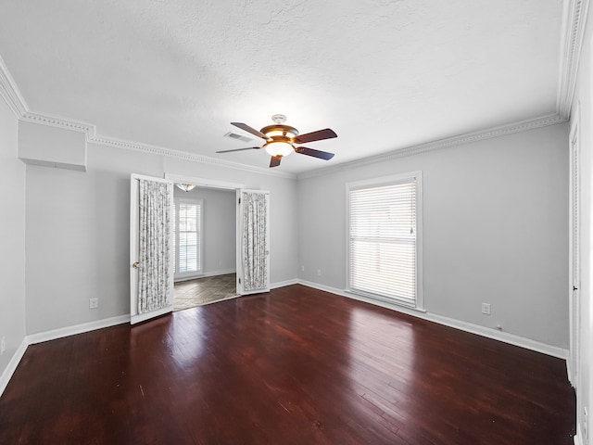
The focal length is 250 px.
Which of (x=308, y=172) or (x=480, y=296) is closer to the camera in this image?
(x=480, y=296)

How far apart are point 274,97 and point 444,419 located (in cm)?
291

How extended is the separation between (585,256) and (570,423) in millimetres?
1268

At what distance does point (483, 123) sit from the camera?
294 centimetres

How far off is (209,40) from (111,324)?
3.77m

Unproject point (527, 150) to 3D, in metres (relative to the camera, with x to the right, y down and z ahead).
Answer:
(2.65, -0.82, 2.86)

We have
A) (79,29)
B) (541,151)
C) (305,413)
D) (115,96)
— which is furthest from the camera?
(541,151)

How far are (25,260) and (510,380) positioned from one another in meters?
5.16

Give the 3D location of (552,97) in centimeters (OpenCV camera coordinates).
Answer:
(241, -117, 235)

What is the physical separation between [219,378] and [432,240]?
3.23 meters

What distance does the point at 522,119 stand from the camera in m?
2.80

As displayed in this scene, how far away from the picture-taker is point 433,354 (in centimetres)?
269

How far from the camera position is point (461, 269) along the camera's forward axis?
132 inches

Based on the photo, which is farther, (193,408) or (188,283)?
(188,283)

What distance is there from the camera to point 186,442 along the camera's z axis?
1.60m

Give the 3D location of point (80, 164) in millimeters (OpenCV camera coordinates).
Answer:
(-2602, -696, 3002)

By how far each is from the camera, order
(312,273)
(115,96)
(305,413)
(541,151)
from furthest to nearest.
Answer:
(312,273), (541,151), (115,96), (305,413)

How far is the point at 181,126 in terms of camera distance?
3.05 m

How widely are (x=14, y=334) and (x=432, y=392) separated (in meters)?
3.98

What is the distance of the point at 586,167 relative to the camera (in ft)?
4.54

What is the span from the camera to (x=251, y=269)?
16.0 feet

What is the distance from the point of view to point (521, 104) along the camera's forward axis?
248 cm

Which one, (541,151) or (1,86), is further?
(541,151)
